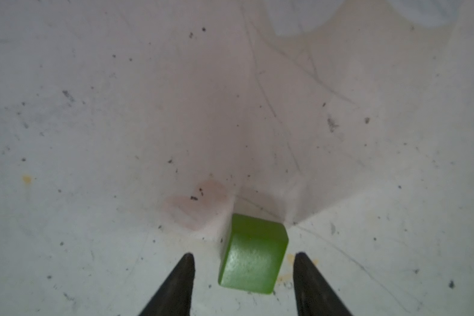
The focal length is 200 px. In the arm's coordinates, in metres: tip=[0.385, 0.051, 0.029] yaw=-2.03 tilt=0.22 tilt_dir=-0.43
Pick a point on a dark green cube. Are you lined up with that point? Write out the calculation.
Dark green cube: at (253, 258)
Where the gripper would land: (242, 260)
Gap right in the picture ≈ 0.005 m
Gap up in the picture ≈ 0.001 m
Picture right, in the arm's axes = (cos(yaw), sin(yaw)) = (cos(-2.03), sin(-2.03)) = (-0.443, -0.896)
Picture up, in the arm's axes = (-sin(yaw), cos(yaw)) = (0.896, -0.443)
Move = gap right * picture right + gap up * picture up = 0.005 * (-0.443, -0.896) + 0.001 * (0.896, -0.443) = (-0.001, -0.005) m
New position = tip + move = (0.385, 0.051) + (-0.001, -0.005) = (0.384, 0.046) m
Distance to move = sqrt((-0.001)^2 + (-0.005)^2) = 0.005 m
Lined up (within 0.02 m)? 0.005 < 0.02, so yes
